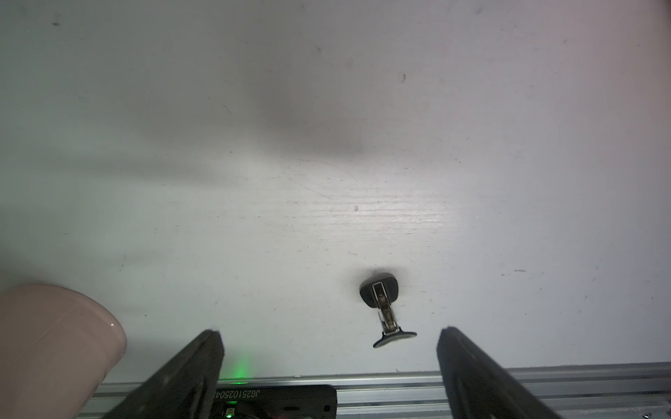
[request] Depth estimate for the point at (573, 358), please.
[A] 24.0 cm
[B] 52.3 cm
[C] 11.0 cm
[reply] A
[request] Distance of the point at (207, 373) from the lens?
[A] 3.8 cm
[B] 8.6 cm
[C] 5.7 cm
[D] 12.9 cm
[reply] B
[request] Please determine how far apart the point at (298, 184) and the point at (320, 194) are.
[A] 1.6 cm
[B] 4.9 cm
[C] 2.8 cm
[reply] A
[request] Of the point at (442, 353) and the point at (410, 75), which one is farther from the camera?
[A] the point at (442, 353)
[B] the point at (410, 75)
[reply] B
